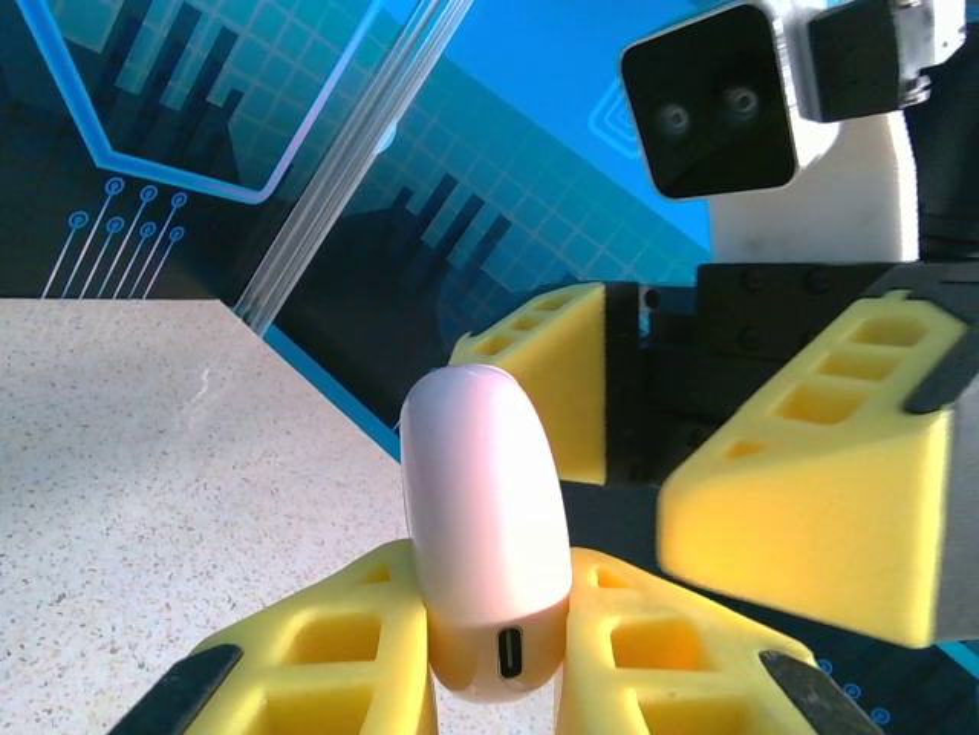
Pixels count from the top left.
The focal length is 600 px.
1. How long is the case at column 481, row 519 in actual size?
43 mm end to end.
